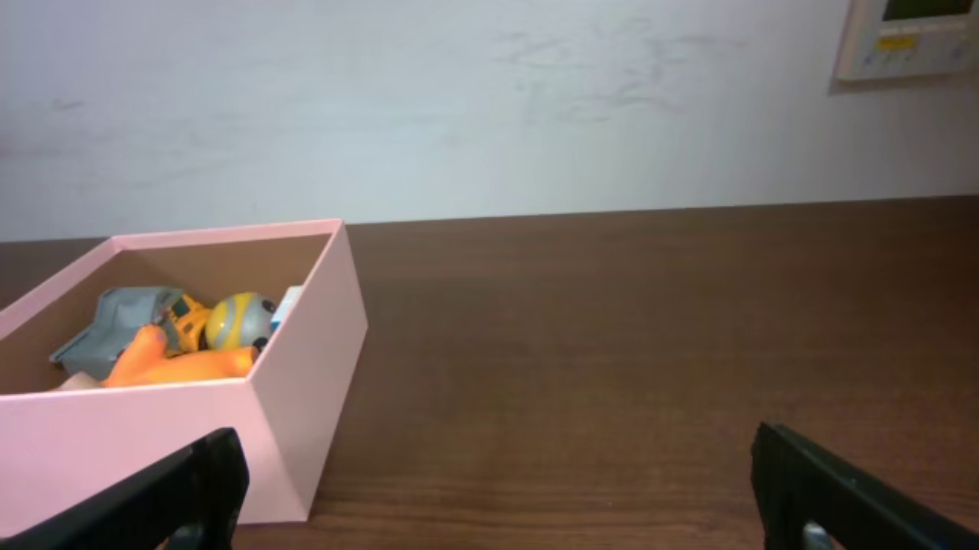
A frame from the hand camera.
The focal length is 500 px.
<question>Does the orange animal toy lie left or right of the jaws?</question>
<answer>left</answer>
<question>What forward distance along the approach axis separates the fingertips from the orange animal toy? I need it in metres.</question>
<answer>0.167</answer>
